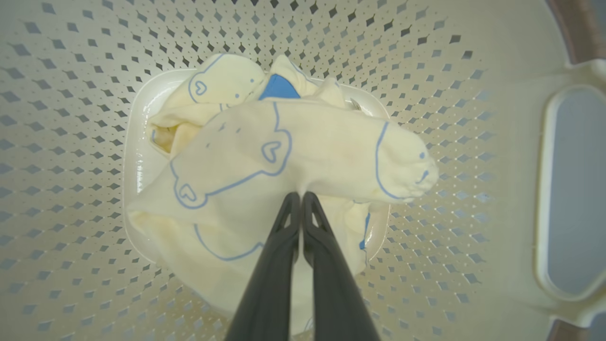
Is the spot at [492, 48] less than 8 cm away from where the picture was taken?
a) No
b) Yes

a

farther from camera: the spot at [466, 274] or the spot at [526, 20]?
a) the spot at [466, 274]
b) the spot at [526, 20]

a

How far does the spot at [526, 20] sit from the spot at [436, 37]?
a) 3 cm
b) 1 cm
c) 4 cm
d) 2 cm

c

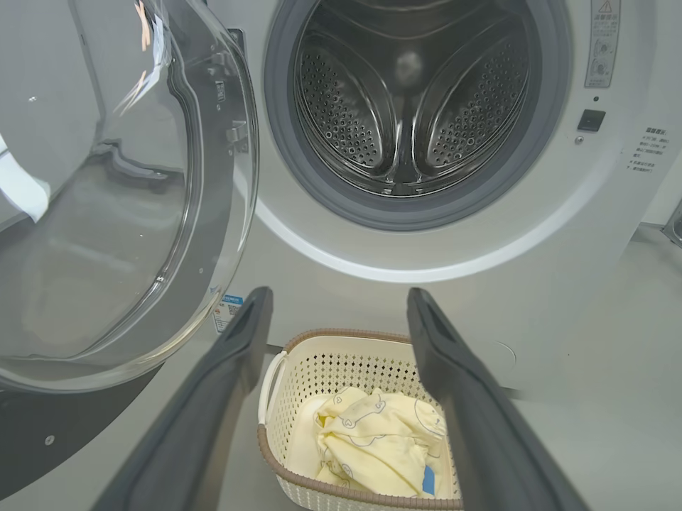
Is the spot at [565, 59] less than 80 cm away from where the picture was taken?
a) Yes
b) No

a

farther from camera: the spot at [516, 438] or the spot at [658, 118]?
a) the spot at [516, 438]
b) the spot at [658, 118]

b

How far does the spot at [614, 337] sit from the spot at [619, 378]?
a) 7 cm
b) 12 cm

b

